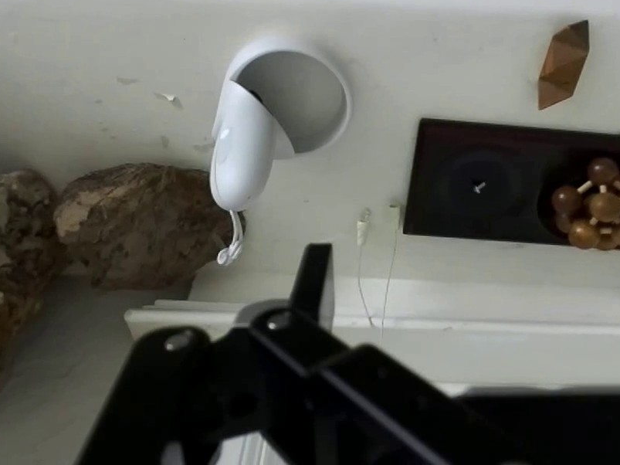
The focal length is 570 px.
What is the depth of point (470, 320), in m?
0.47
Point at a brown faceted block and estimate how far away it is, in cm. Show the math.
Location: (567, 50)
Endpoints: (549, 106), (578, 22)
Apparent span = √((578 - 549)² + (106 - 22)²) = 89 px
Real span ≈ 6.0 cm
Depth = focal length · real span / apparent span = 570 · 6.0 / 89 = 38.4 cm
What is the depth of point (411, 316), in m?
0.47
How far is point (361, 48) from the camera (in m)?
0.41
